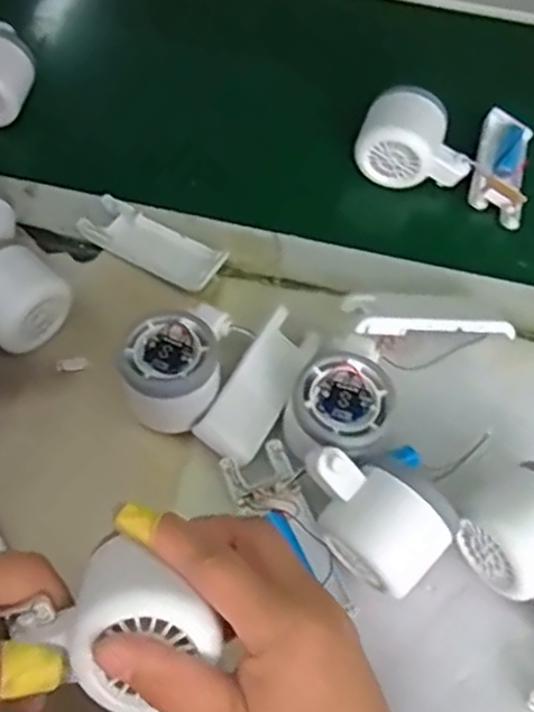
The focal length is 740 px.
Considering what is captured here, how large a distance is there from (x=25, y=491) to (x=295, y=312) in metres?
0.212

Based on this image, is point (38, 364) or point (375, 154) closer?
point (38, 364)

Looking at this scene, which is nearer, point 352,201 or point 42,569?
point 42,569

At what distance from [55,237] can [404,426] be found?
0.271 meters

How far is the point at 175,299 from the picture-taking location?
1.630 feet

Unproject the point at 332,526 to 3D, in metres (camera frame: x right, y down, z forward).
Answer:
(0.034, 0.091, 0.413)

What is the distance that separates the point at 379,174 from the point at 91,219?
0.716 feet

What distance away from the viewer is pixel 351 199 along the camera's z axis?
59.1 centimetres

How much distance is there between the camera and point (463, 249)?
594mm

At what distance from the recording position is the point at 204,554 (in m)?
0.280

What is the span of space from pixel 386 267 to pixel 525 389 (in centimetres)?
12.2

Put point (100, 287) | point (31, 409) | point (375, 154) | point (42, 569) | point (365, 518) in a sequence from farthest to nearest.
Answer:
point (375, 154) → point (100, 287) → point (31, 409) → point (365, 518) → point (42, 569)

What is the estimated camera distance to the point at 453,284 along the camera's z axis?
0.535 m

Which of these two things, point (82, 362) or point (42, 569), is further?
point (82, 362)

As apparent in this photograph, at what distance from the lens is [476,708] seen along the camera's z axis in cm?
41.3

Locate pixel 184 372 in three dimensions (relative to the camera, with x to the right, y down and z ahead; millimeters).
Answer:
(-47, 9, 421)

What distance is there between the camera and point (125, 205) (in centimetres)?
52.5

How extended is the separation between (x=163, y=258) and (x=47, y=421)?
0.136 m

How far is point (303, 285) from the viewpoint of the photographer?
0.514m

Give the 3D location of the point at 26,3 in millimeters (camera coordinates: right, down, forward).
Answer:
(-293, -431, 862)

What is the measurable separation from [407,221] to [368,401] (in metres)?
0.216

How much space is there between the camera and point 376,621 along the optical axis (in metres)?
0.425

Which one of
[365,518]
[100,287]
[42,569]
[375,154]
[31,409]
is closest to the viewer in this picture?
[42,569]
